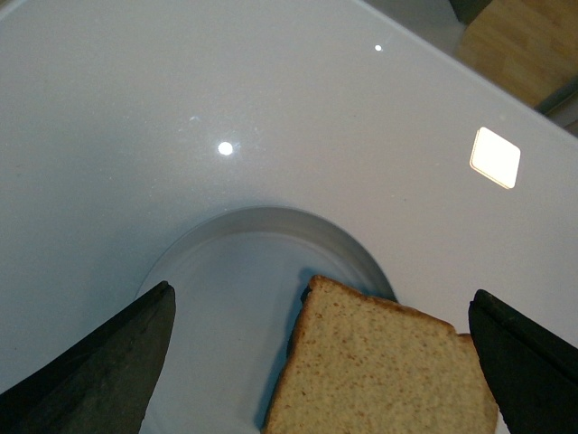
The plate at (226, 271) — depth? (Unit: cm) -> ~27.3 cm.
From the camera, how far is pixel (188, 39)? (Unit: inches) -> ~13.4 in.
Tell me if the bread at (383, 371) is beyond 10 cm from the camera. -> Yes.
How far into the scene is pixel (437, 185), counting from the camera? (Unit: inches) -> ~14.5 in.
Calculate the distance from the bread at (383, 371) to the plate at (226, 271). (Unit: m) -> ~0.132 m.
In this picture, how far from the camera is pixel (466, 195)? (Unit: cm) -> ~37.6 cm.
